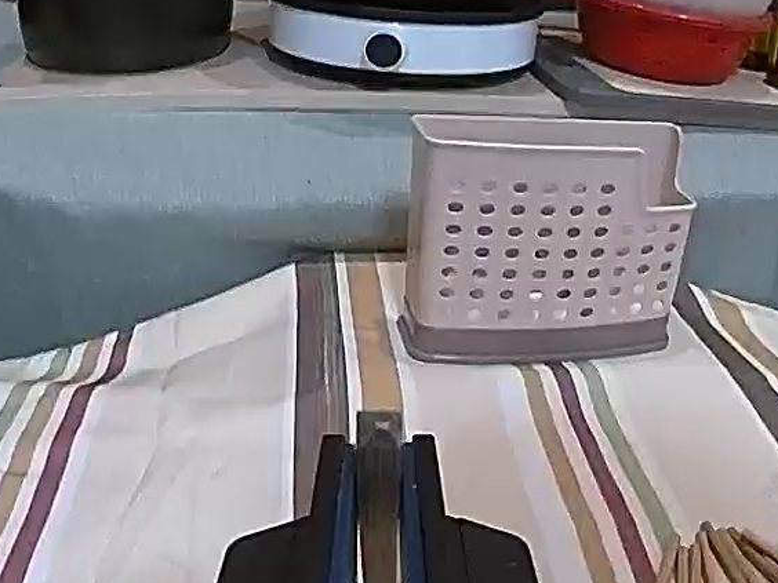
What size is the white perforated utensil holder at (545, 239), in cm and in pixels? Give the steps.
True size ≈ 15.7 cm
Opposite edges: (548, 360), (551, 119)
Size in pixels = sqrt((551 - 548)^2 + (360 - 119)^2) = 241 px
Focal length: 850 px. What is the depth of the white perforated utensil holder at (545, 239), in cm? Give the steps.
Depth = focal length * true size / size in pixels = 850 * 15.7 / 241 = 55.4 cm
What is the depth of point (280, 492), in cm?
42.0
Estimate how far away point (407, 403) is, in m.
0.50
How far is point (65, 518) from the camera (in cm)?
38.5
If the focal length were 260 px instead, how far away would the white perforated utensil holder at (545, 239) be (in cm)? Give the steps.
Depth = focal length * true size / size in pixels = 260 * 15.7 / 241 = 16.9 cm
